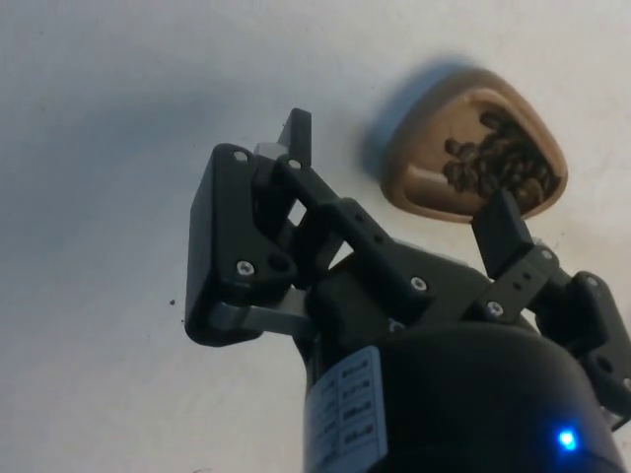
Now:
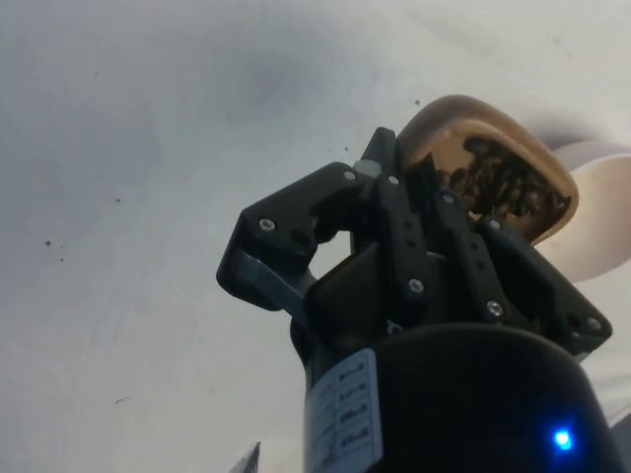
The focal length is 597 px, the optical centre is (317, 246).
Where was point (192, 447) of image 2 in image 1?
out of view
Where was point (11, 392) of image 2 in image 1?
[83, 448]
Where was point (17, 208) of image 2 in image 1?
[149, 261]
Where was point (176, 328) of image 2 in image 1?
[284, 405]
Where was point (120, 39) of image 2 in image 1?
[326, 92]
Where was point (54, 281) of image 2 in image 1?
[167, 341]
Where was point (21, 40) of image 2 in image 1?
[209, 78]
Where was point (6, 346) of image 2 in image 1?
[92, 401]
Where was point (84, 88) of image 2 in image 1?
[266, 141]
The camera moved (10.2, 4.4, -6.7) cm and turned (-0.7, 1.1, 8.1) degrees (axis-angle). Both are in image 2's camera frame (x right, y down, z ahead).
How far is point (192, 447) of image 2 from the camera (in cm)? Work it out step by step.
Match in image 1: out of view, so can't triangulate
Estimated depth ≈ 61.3 cm
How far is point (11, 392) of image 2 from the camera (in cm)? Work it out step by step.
Match in image 1: (83, 448)
Lens distortion: small
Without the rotation = (83, 448) rotated by (0.7, -1.1, -8.1) degrees = (101, 473)
Disparity in x = 101 - 11 = 90 px
Pixels from centre = 101 - 317 = -216 px
Depth = (focal length · move right - pixels from centre · move ahead) / disparity = (597 · 10.2 - (-216) · (-6.7)) / 90 = (6089.4 - 1447.2) / 90 = 4642.2 / 90 = 51.6 cm
